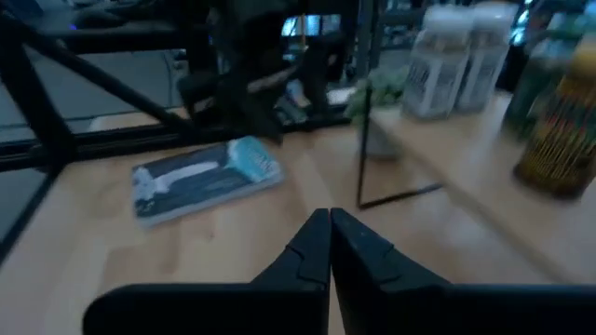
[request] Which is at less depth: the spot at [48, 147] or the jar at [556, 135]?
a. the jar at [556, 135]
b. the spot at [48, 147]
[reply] a
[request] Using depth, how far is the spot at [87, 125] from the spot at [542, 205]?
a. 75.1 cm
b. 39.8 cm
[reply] a
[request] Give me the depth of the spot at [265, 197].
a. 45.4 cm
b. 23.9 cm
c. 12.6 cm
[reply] a
